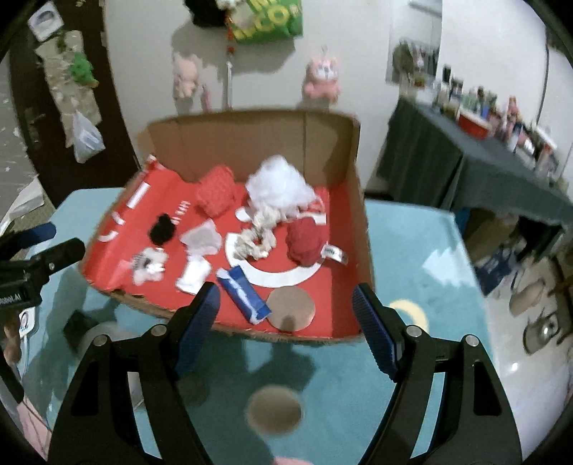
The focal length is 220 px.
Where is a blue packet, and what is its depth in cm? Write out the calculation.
Position in the image: (245, 297)
Endpoints: (232, 300), (252, 286)
Size in the image = sqrt((252 - 232)^2 + (300 - 286)^2) = 24 px
True size: about 2.6 cm
Depth = focal length * true size / size in the image = 220 * 2.6 / 24 = 23.8 cm
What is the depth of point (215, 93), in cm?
104.3
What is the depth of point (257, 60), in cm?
89.2
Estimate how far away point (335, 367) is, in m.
0.185
